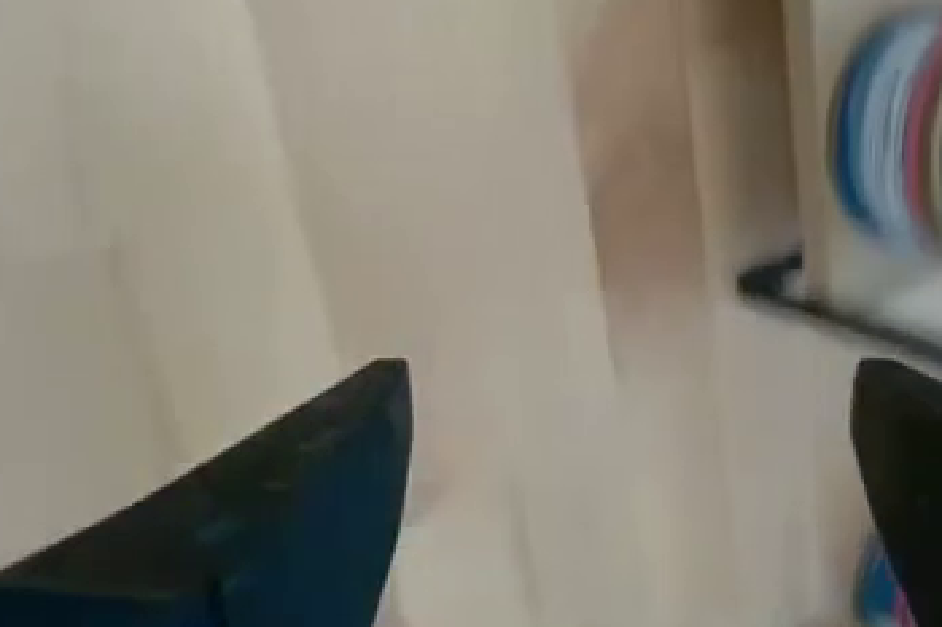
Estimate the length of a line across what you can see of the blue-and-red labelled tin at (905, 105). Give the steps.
Real size ≈ 7.7 cm
Edges: (885, 240), (920, 11)
Apparent size = √((920 − 885)² + (240 − 11)²) = 232 px
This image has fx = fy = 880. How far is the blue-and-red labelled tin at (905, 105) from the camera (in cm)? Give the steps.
Distance from the camera = focal length × real size / apparent size = 880 × 7.7 / 232 = 29.2 cm
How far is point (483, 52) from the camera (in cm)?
27.2
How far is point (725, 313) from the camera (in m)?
0.347
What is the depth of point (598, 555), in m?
0.337
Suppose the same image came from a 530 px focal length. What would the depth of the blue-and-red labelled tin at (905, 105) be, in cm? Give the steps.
Distance from the camera = focal length × real size / apparent size = 530 × 7.7 / 232 = 17.6 cm
